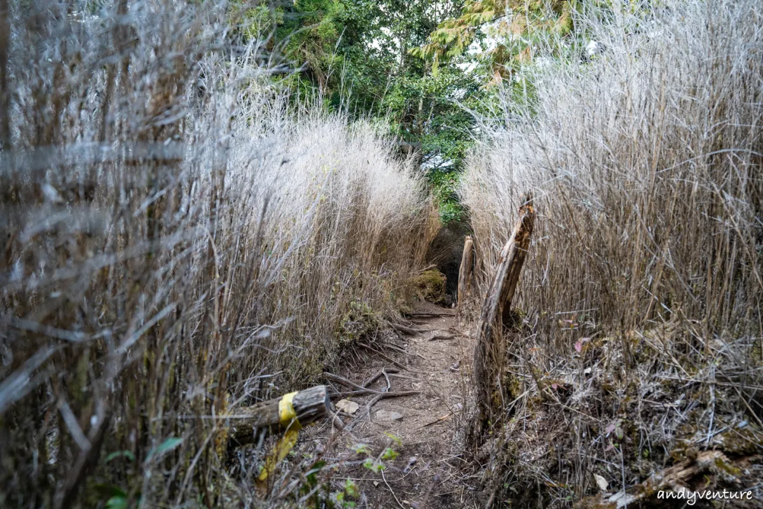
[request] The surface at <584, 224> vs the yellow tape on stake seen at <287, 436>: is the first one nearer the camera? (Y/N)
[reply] N.
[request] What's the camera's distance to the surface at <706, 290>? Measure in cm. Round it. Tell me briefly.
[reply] In camera coordinates, the surface at <706, 290> has a depth of 182 cm.
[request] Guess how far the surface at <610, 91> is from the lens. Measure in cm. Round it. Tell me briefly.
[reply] The estimated depth of the surface at <610, 91> from the camera is 220 cm.
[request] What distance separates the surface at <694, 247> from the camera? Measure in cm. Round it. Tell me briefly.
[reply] Looking through the camera, the surface at <694, 247> is about 189 cm away.
